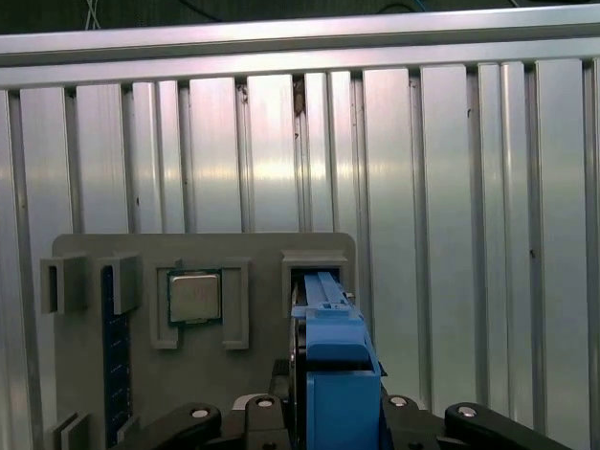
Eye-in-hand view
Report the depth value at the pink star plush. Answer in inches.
not found
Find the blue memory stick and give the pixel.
(115, 359)
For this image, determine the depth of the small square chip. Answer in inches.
9.8
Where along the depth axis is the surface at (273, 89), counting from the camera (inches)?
10.4
